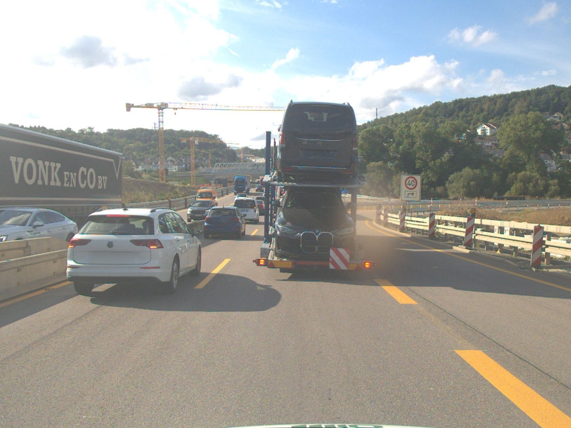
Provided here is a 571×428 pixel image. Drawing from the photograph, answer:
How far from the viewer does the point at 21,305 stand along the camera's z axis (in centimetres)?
904

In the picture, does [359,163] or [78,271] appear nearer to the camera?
[78,271]

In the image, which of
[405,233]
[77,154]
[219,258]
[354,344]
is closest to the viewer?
[354,344]

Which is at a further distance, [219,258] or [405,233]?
[405,233]

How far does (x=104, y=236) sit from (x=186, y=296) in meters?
1.71

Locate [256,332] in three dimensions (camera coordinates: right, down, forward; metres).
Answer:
(-0.36, 1.42, 7.21)

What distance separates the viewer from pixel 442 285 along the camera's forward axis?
1178cm

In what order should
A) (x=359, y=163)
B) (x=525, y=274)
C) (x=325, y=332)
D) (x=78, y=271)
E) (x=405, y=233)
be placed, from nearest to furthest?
1. (x=325, y=332)
2. (x=78, y=271)
3. (x=525, y=274)
4. (x=359, y=163)
5. (x=405, y=233)

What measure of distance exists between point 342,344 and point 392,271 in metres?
7.96

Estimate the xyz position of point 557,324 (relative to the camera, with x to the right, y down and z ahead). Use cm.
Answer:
(375, 145, 780)

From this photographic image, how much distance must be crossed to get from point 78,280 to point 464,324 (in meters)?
5.79

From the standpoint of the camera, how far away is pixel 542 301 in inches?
390

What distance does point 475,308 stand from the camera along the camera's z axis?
9030 millimetres

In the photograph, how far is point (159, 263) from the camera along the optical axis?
9301 millimetres

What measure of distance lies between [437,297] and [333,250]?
2576 millimetres

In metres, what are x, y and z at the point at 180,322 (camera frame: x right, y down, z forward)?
(-1.41, 1.40, 7.82)

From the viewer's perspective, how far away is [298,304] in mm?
9203

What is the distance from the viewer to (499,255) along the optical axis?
1801 centimetres

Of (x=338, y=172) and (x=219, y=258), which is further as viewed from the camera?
(x=219, y=258)

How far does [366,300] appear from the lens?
9850mm

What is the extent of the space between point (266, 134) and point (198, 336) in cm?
930

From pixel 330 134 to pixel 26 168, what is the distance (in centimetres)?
1346

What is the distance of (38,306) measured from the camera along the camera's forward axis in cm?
894
